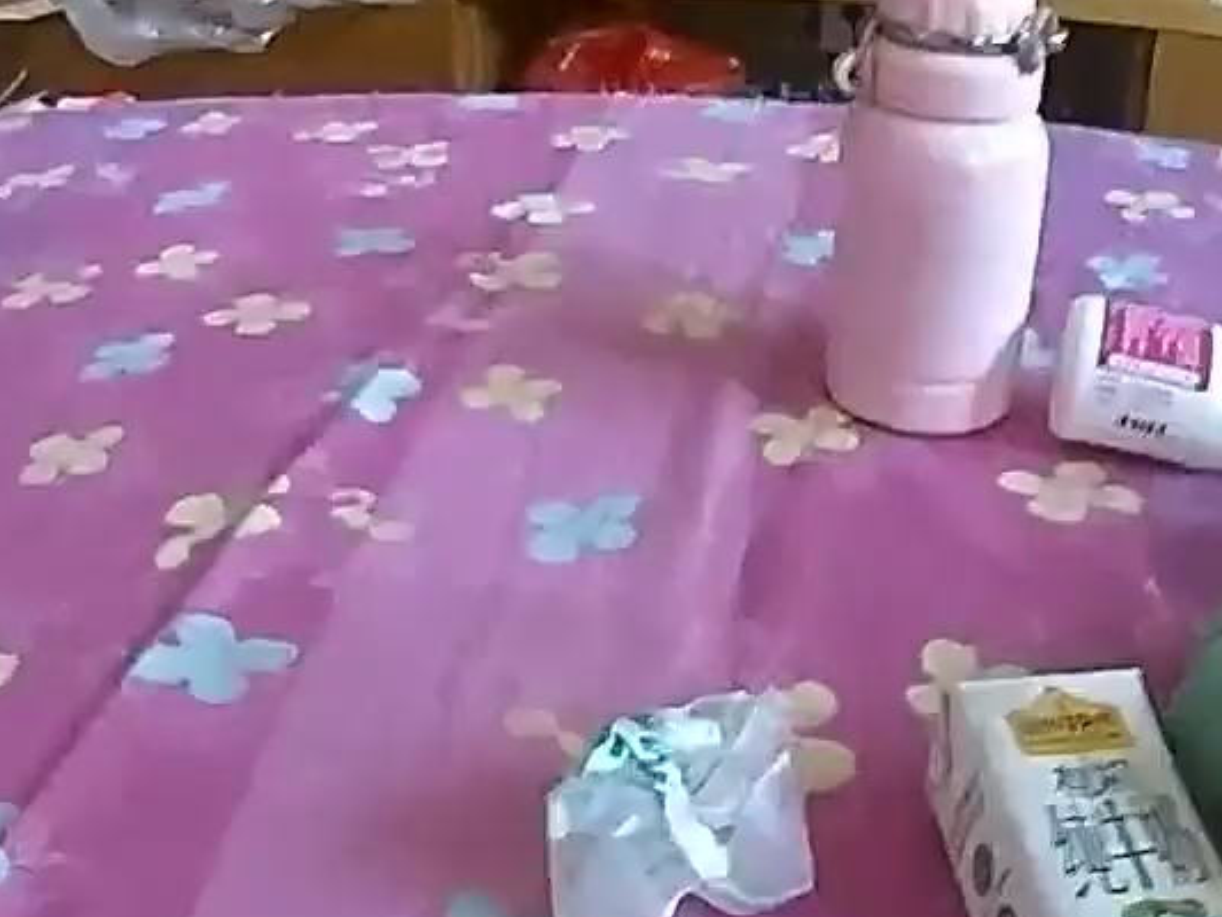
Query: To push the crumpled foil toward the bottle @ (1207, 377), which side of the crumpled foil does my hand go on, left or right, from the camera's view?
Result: Left
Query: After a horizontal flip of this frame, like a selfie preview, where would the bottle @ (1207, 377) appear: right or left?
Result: Left
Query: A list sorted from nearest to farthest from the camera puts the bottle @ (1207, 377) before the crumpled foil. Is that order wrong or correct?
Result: Wrong
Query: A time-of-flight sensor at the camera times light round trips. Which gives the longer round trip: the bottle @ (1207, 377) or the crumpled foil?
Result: The bottle
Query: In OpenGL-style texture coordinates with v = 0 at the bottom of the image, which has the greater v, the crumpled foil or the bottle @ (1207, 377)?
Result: The bottle
